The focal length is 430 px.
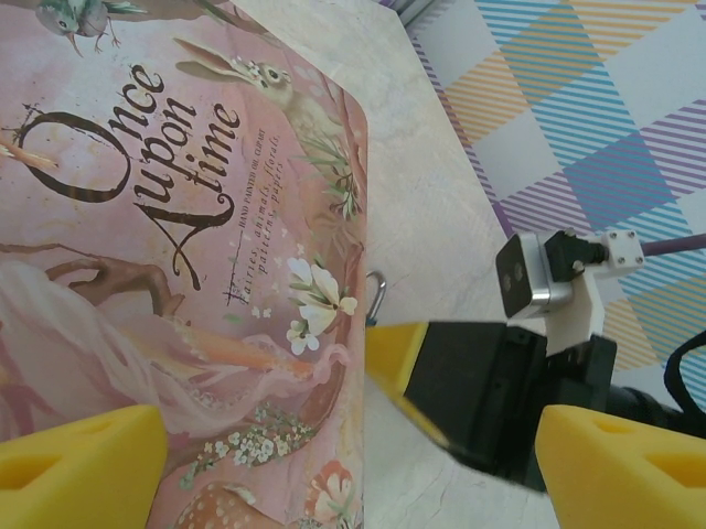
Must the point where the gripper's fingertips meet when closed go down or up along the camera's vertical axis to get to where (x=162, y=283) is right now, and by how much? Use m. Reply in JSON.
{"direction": "up", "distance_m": 0.030}

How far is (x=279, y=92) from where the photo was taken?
0.18 metres

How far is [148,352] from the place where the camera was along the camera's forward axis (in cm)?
11.1

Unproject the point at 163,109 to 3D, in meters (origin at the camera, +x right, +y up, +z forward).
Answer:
(-0.059, 0.051, 0.140)

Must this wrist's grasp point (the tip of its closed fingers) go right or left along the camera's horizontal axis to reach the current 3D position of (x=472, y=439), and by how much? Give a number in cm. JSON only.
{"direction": "right", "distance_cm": 5.2}

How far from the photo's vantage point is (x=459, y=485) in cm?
30.3

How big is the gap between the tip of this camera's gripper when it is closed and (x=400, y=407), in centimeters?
12.2

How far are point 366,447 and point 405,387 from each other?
0.09 metres

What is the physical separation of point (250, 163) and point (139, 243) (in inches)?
2.17

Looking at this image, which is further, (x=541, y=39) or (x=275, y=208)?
(x=541, y=39)

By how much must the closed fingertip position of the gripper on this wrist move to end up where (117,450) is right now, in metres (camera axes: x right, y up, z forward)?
(-0.041, 0.003, -0.017)

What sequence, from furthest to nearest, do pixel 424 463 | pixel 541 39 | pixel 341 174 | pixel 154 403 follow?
pixel 541 39
pixel 424 463
pixel 341 174
pixel 154 403

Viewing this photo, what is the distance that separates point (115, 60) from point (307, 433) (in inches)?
5.18

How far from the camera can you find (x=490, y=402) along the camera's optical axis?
185 millimetres

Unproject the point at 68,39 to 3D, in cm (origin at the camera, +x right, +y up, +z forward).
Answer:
(-8.1, 6.7, 12.6)

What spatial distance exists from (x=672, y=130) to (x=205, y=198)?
1.743 ft

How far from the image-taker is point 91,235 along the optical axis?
11.1 centimetres

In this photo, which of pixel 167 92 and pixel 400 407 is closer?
pixel 167 92

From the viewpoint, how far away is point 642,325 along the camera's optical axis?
0.52m

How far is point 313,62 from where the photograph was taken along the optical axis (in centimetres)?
37.7

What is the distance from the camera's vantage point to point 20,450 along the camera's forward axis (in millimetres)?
71

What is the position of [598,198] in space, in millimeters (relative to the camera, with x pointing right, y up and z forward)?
(306, 82, 523)

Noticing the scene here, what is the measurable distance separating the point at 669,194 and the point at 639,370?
218 mm

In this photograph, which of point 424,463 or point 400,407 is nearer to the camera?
point 400,407

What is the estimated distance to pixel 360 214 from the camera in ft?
0.64

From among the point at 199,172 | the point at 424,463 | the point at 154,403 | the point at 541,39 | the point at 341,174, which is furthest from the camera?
the point at 541,39

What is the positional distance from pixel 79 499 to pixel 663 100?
59.6cm
